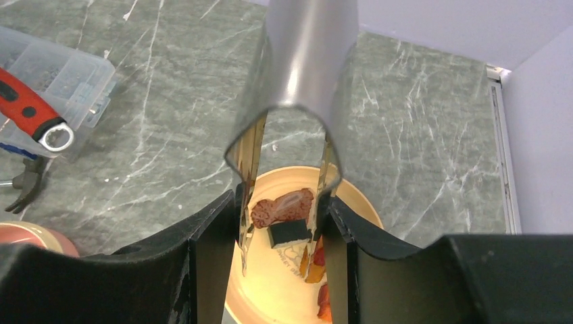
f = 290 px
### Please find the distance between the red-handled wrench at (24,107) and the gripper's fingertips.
12.8in

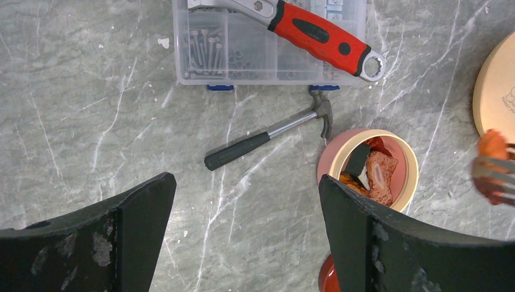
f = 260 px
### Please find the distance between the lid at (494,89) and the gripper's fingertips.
17.2in

